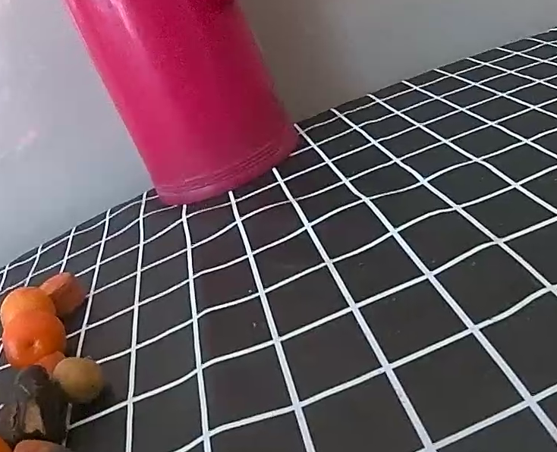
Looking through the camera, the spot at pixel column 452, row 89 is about 47.9 centimeters away.
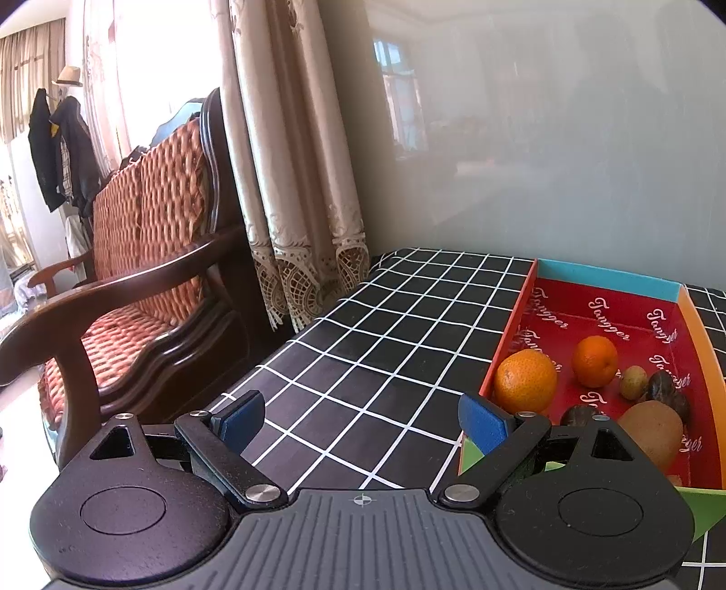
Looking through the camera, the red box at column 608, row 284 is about 26.9 centimeters away.
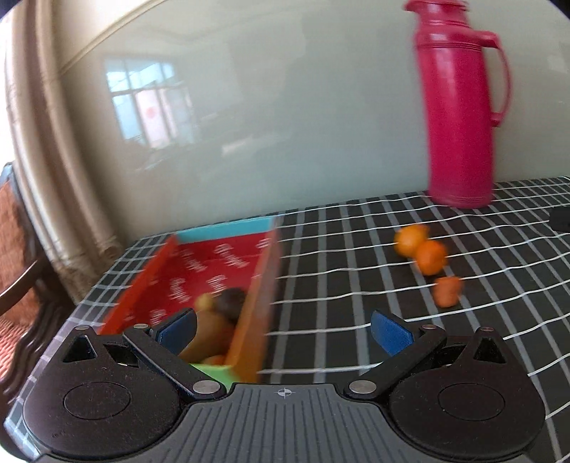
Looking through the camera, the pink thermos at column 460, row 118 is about 31.2 centimeters away.
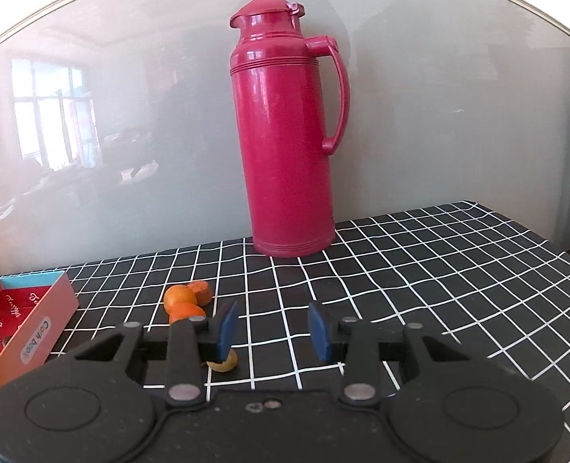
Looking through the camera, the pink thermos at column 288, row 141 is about 38.2 centimeters away.
